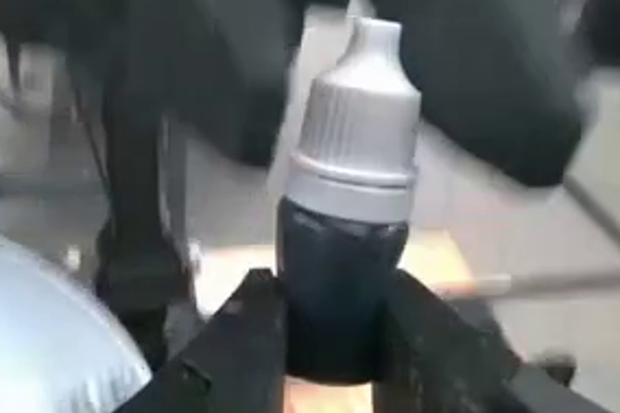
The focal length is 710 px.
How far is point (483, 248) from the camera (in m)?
2.342
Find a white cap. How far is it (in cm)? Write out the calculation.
Location: (352, 169)
Edge pixels: (343, 216), (391, 23)
Span in the image = sqrt((391 - 343)^2 + (216 - 23)^2) = 199 px
True span: about 2.7 cm
Depth = focal length * true span / span in the image = 710 * 2.7 / 199 = 9.6 cm
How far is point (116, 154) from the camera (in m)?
0.580
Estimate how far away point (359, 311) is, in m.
0.094
